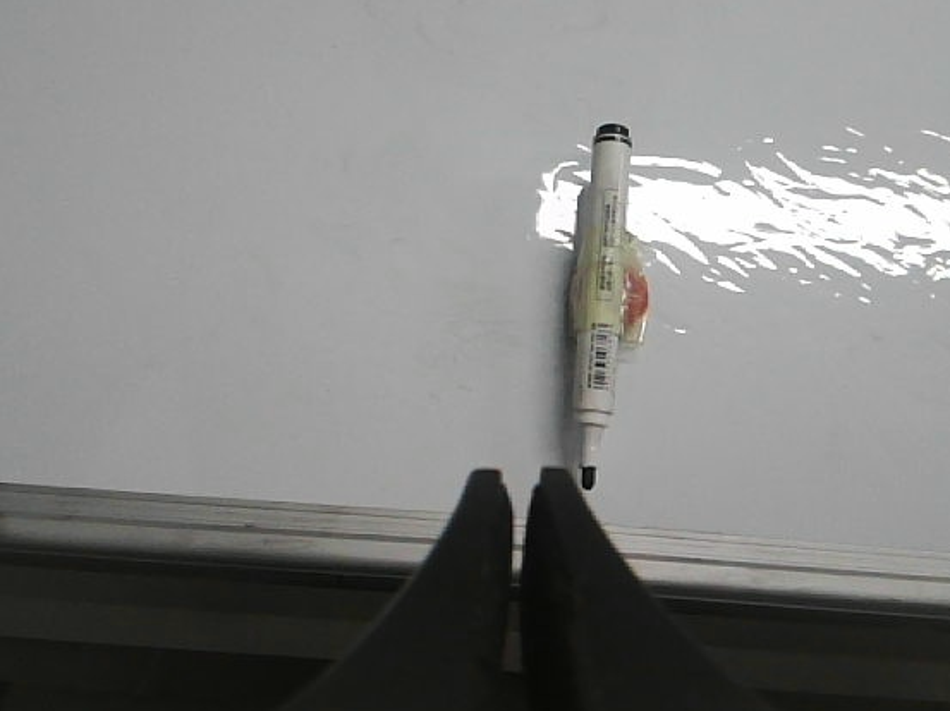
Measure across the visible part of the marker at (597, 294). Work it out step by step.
Real size ≈ 13.5 cm
Endpoints: (589, 488), (605, 125)
Size in the image = √((605 - 589)² + (488 - 125)²) = 363 px
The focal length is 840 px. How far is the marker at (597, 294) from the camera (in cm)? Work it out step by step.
Distance from the camera = focal length · real size / size in the image = 840 · 13.5 / 363 = 31.2 cm
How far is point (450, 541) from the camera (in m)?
0.091
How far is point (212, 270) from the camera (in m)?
0.320
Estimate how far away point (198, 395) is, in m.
0.303
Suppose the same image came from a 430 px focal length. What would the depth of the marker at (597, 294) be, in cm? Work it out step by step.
Distance from the camera = focal length · real size / size in the image = 430 · 13.5 / 363 = 16.0 cm
